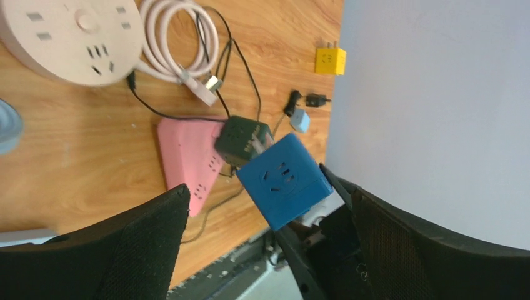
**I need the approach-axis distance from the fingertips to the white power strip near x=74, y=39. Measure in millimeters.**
118mm.

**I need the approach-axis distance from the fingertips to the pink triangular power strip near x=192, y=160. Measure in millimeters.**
116mm.

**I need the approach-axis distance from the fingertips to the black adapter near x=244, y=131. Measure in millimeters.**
165mm.

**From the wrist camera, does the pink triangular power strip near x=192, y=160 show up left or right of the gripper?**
Left.

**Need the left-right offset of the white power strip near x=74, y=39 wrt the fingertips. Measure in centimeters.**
15cm to the left.

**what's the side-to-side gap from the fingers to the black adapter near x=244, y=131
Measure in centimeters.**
4cm to the left.

